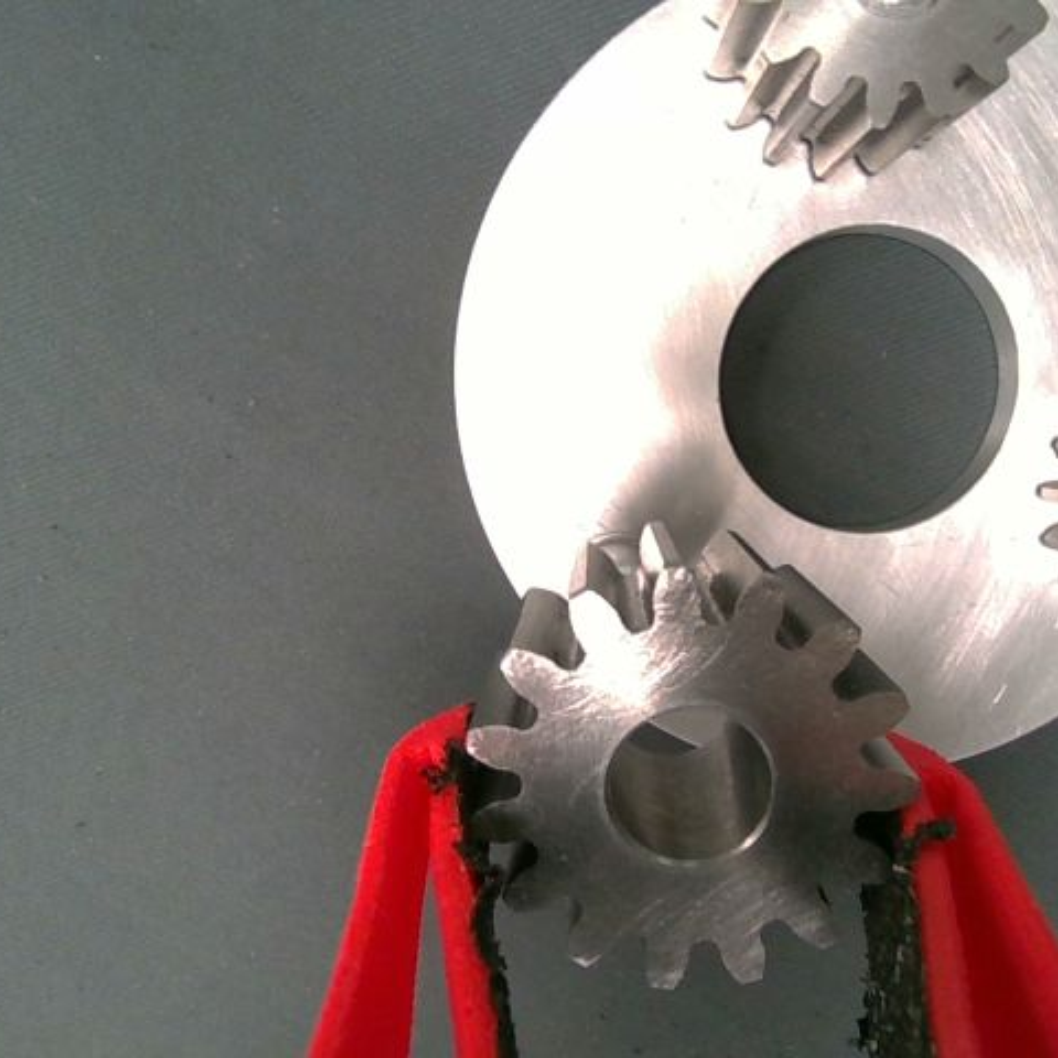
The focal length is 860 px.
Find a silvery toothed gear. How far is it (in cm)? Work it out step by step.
Position in the image: (649, 816)
Endpoints: (521, 627), (829, 887)
Size in the image = √((829 − 521)² + (887 − 627)²) = 403 px
Real size ≈ 3.8 cm
Distance from the camera = focal length × real size / size in the image = 860 × 3.8 / 403 = 8.1 cm
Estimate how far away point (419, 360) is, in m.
0.142
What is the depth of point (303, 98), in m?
0.136
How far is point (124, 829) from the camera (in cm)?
15.3
